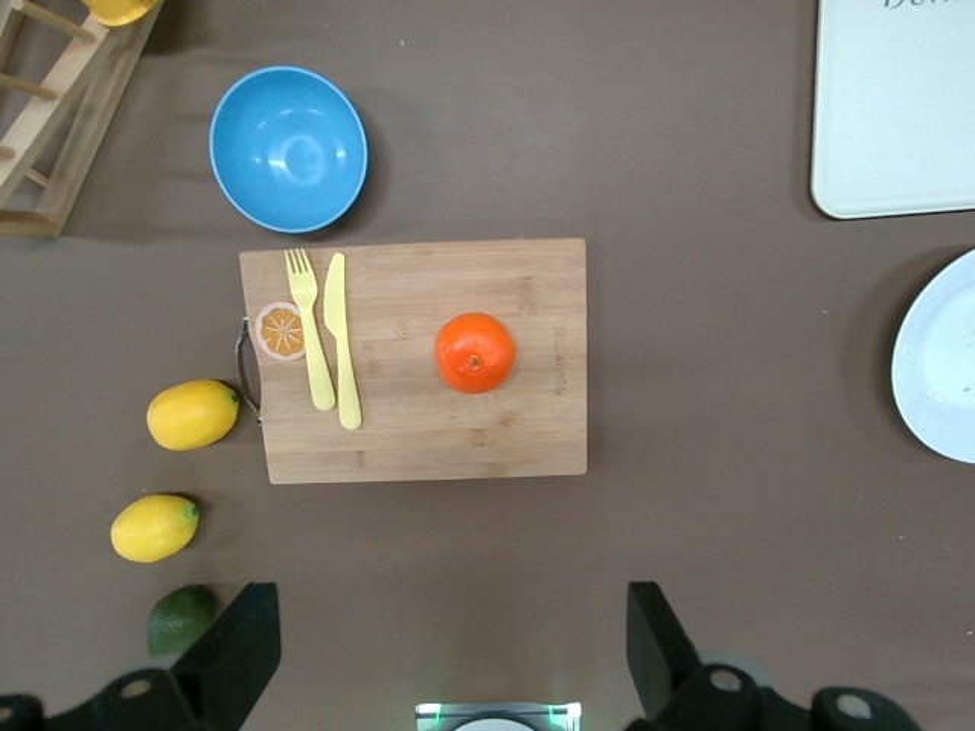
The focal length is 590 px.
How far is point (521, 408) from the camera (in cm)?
59.0
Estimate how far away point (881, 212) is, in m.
0.56
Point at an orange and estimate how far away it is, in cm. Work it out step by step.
Pixel: (476, 346)
Edge pixels: (476, 312), (476, 392)
Span in the image = 392 - 312 = 80 px
Actual span: about 7.2 cm
Depth = focal length * actual span / span in the image = 590 * 7.2 / 80 = 53.1 cm
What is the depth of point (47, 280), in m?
0.58
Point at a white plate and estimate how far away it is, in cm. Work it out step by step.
Pixel: (933, 372)
Edge pixels: (933, 279), (933, 448)
Span in the image = 448 - 279 = 169 px
Actual span: about 17.2 cm
Depth = focal length * actual span / span in the image = 590 * 17.2 / 169 = 60.0 cm
